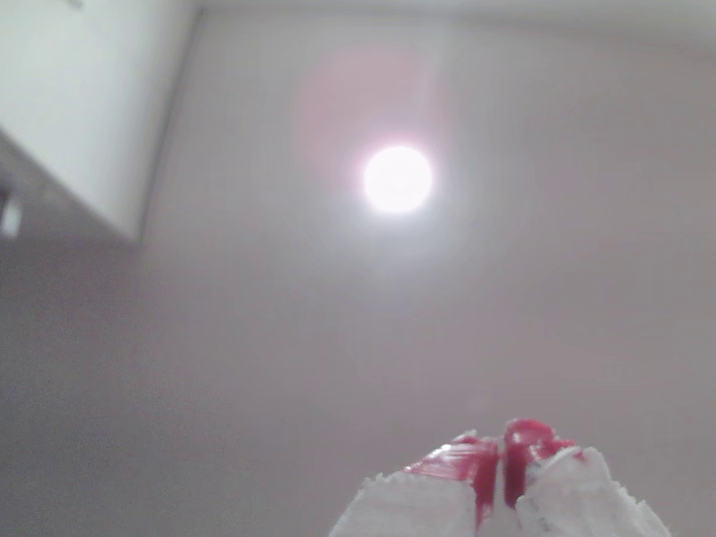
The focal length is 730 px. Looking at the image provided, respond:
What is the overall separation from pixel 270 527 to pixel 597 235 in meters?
0.305

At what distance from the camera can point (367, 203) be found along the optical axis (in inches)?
19.93

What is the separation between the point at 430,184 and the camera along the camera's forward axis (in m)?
0.507

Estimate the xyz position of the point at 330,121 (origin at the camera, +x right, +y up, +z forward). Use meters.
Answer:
(-0.022, 0.108, 0.524)

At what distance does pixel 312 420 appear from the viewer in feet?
1.547

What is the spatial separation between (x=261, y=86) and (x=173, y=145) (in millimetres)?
81

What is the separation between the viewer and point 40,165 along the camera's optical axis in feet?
1.260

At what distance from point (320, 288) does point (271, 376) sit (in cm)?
6.9

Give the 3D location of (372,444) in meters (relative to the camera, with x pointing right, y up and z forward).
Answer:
(0.008, -0.115, 0.465)

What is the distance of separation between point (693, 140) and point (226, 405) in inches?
15.72

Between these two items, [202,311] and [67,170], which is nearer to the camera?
[67,170]

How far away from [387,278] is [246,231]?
0.346 feet

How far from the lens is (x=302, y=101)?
0.530 meters

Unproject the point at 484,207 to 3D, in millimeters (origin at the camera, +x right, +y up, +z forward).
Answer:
(87, 43, 500)

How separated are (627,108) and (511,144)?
10.0cm

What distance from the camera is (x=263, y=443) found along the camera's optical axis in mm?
470

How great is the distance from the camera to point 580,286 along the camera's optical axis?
0.483 meters

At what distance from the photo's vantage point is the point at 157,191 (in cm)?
51.9

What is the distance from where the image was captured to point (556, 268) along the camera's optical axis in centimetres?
48.7

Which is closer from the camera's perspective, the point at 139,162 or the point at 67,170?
the point at 67,170
